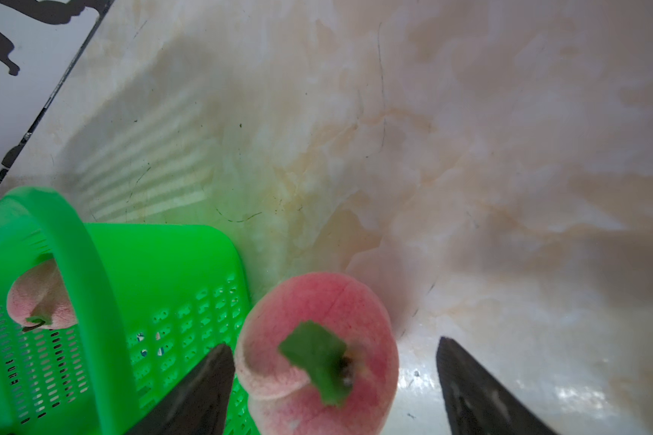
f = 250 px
If you faced the camera, which of your ears, left or right, would be nearer to the green basket at (155, 280)? Return JSON.
Answer: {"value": "right"}
In the camera's view, shifting the gripper which way, left or right, would widen the sideways gap to the peach at (39, 302)? Return JSON.
Answer: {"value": "right"}
Suppose a half-photo thumbnail must exclude the part of the green basket at (155, 280). Which half, left or right, should it show? Return JSON.
Answer: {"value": "right"}
